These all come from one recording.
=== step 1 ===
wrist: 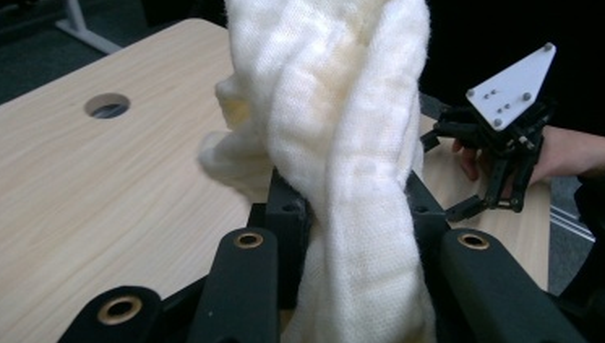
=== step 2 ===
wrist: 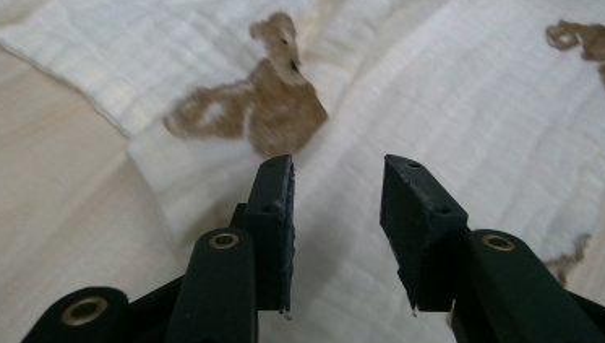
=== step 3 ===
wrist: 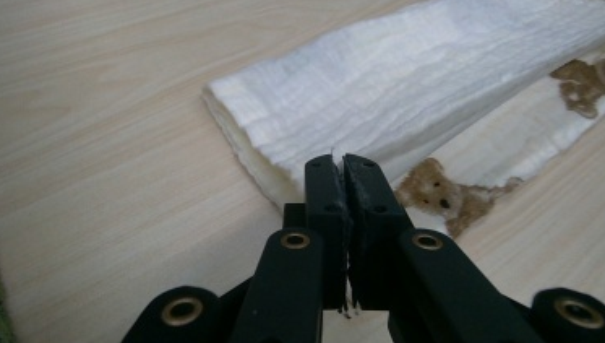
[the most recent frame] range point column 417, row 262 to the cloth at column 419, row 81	167 mm.
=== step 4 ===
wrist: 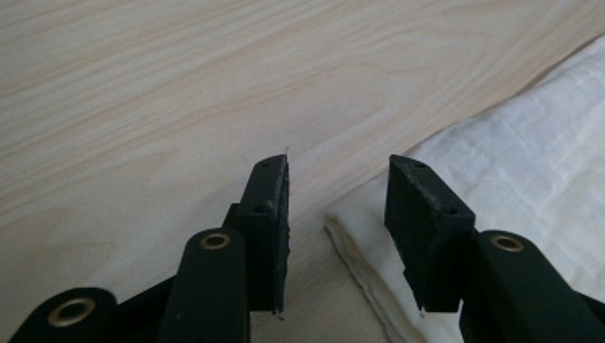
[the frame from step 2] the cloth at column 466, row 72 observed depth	172 mm.
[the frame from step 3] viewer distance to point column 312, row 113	195 mm.
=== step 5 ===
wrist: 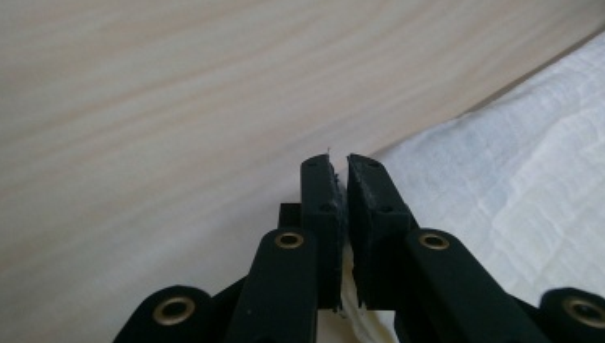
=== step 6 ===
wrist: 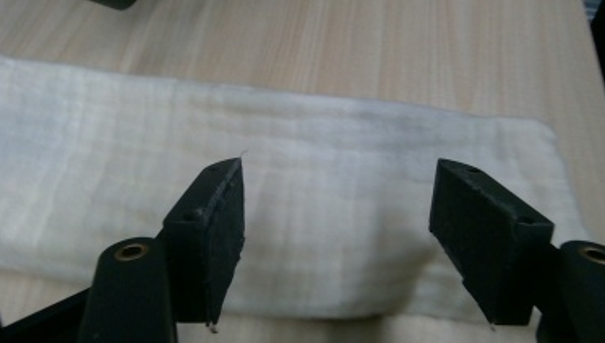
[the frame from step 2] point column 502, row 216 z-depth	145 mm.
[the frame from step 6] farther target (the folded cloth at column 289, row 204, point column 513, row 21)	Point column 513, row 21.
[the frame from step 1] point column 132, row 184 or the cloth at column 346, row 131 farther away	Point column 132, row 184.
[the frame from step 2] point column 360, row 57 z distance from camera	170 mm.
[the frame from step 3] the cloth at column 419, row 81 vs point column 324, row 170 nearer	Point column 324, row 170.
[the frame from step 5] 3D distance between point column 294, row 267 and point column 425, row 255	25 mm.
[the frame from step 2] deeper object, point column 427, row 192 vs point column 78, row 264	Point column 78, row 264.
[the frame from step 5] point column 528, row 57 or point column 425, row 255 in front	Point column 425, row 255.
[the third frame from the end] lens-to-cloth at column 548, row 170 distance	137 mm.
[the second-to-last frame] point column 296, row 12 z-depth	203 mm.
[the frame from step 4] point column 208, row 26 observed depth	162 mm.
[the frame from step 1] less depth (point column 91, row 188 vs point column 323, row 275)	Point column 323, row 275.
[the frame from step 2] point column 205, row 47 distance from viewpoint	163 mm.
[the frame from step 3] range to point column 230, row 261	151 mm.
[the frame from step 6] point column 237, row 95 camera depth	155 mm.
